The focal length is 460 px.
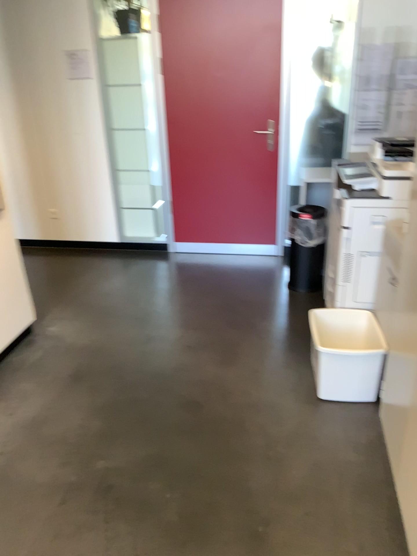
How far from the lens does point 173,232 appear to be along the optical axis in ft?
14.0

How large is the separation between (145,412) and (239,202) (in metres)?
2.26

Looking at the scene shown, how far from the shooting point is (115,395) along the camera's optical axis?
95.2 inches

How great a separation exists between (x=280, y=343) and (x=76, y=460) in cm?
136

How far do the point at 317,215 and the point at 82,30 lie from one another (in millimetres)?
2384

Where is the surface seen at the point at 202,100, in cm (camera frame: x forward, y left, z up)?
(375, 5, 140)

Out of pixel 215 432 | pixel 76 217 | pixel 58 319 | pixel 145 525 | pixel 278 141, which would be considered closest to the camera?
pixel 145 525

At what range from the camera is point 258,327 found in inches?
119

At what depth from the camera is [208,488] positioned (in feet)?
6.05

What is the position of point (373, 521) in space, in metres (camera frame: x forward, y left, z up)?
(1.69, -0.61, -0.91)

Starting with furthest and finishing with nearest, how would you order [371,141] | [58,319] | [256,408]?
[371,141] > [58,319] > [256,408]

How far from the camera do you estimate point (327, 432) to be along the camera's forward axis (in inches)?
83.3

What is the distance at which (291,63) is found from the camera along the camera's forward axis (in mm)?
3555

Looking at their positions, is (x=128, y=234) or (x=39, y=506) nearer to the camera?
(x=39, y=506)

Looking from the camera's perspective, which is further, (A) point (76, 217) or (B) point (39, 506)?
(A) point (76, 217)

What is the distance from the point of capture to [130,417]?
88.9 inches

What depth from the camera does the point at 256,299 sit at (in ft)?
11.1

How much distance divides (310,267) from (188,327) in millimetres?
1013

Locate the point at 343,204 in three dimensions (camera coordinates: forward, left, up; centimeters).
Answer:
(242, -71, 35)

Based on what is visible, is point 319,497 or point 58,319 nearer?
point 319,497

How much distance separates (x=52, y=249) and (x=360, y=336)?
3093mm

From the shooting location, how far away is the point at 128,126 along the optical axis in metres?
4.02

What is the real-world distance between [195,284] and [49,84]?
2.12m
